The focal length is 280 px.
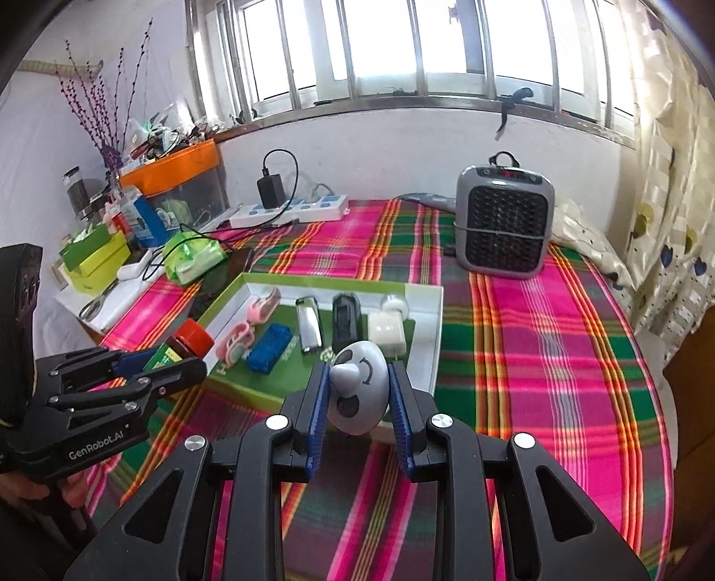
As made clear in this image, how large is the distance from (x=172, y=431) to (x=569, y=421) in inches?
13.77

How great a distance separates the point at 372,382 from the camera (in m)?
0.11

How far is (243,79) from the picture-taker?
467 mm

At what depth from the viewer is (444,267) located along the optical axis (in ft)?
1.07

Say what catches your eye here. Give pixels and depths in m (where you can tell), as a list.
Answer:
- bottle (188, 347): 0.154 m
- grey heater (505, 224): 0.261 m
- grey-and-white egg-shaped toy (358, 393): 0.111 m
- blue block (268, 349): 0.245 m
- tray (429, 340)

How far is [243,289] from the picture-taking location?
32.6cm

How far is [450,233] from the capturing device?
16.16 inches

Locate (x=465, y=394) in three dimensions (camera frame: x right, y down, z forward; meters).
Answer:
(0.089, 0.077, 0.201)

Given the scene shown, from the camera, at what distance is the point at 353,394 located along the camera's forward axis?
0.366ft

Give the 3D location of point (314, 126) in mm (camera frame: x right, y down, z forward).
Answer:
(-88, -372, 504)

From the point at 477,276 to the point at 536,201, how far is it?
119mm

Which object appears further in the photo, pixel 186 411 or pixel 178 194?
pixel 178 194

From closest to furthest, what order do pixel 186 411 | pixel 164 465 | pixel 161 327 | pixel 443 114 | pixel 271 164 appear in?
1. pixel 164 465
2. pixel 186 411
3. pixel 161 327
4. pixel 443 114
5. pixel 271 164

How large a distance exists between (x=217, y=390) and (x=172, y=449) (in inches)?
3.01

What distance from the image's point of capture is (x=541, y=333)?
0.764 feet

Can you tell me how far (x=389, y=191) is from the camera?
552 millimetres

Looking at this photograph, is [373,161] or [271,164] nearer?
[373,161]

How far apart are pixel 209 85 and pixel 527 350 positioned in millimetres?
912
